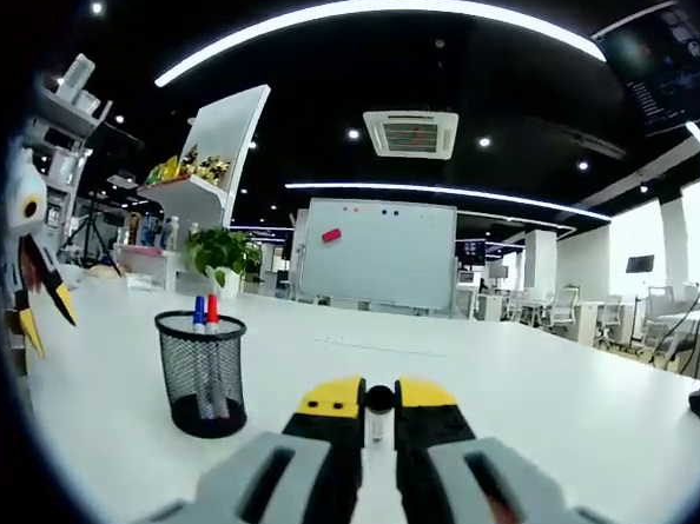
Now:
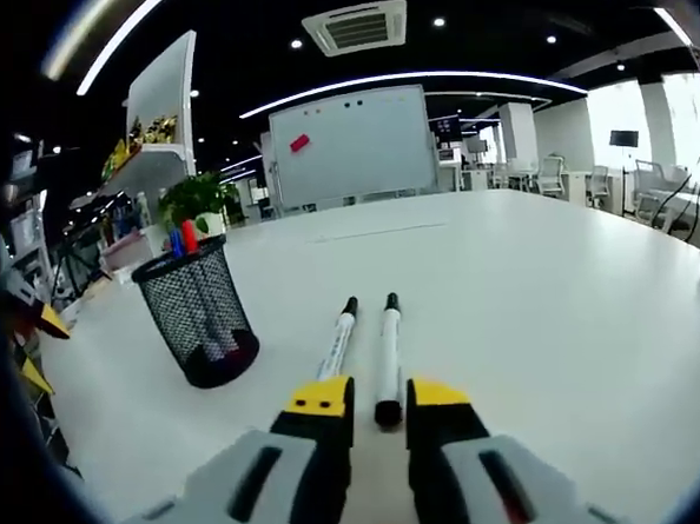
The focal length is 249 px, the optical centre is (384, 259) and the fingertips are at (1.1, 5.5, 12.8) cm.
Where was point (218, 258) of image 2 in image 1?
[234, 343]
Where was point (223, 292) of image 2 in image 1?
[229, 369]
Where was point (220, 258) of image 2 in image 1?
[236, 343]
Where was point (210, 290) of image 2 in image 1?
[219, 364]
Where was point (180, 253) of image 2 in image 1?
[201, 318]
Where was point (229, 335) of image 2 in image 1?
[223, 402]
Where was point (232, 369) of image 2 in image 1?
[218, 431]
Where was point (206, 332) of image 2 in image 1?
[205, 393]
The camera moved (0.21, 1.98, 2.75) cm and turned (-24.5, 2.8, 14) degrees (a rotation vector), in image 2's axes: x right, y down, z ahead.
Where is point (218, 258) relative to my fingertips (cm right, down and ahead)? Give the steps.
Same point in image 1: (234, 343)
Lens distortion: too large to triangulate
Estimated depth ≈ 14.6 cm
Right of the camera ≈ -11.6 cm
Down from the camera ≈ -0.1 cm
From the fingertips = (right, down, depth) - fingertips = (-11.6, -0.1, 14.6) - (1.1, 5.5, 12.8) = (-12.7, -5.6, 1.8) cm
Between the fingers? no
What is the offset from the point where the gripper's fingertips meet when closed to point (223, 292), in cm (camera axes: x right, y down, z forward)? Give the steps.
Same point in image 1: (229, 369)
Lens distortion: too large to triangulate
Estimated depth ≈ 14.9 cm
Right of the camera ≈ -11.5 cm
Down from the camera ≈ 2.3 cm
From the fingertips = (right, down, depth) - fingertips = (-11.5, 2.3, 14.9) - (1.1, 5.5, 12.8) = (-12.6, -3.2, 2.1) cm
Between the fingers? no
